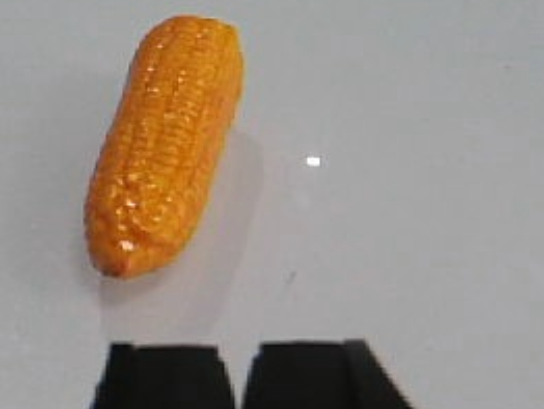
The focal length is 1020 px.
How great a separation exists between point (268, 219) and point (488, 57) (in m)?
0.170

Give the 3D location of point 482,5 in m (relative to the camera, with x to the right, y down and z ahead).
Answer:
(0.109, -0.104, 0.533)

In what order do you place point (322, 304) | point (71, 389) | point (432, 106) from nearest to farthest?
1. point (71, 389)
2. point (322, 304)
3. point (432, 106)

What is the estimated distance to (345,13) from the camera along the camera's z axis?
20.17 inches

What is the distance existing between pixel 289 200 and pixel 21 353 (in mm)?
121

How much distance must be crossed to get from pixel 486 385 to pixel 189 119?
0.131m

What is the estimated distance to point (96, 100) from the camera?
0.428 meters

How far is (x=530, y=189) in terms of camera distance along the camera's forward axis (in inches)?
16.04

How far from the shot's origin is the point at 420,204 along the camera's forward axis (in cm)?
39.3

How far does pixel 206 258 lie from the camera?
0.357 metres

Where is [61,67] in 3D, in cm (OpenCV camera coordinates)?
(-9.3, -6.1, 44.6)

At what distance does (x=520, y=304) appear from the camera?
0.355 m

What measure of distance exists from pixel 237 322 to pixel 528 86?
8.24 inches

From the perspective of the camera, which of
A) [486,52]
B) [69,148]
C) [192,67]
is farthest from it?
[486,52]

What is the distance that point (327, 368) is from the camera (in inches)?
4.28

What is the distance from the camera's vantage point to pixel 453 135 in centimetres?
43.3

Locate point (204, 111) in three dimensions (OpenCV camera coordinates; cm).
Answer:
(-2.4, -3.3, 36.1)

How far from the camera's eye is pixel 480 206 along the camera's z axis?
0.396 m

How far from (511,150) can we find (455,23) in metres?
0.108

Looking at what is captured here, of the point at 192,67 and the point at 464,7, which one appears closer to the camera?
the point at 192,67

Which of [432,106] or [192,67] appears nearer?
[192,67]

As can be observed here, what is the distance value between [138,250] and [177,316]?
0.027m
